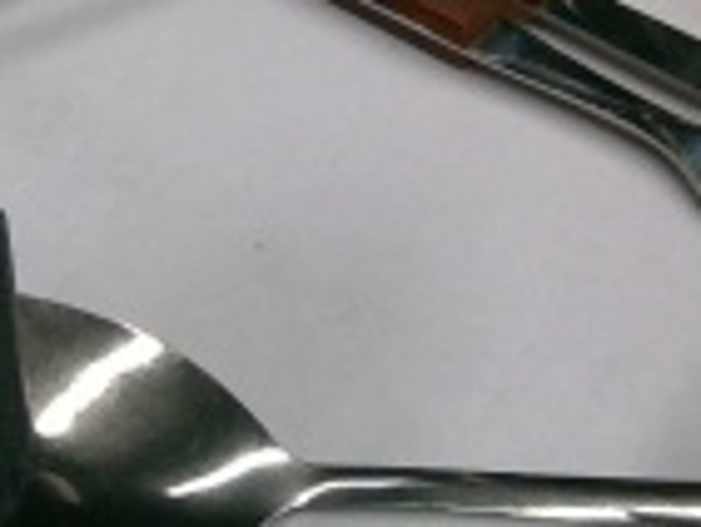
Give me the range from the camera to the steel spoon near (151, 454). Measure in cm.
13.7cm
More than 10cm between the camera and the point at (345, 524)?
yep
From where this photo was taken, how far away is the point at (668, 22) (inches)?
8.1in
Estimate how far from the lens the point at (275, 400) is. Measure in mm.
152mm
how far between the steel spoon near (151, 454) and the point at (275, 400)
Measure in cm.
2.1cm
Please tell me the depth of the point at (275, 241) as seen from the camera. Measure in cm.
16.8cm
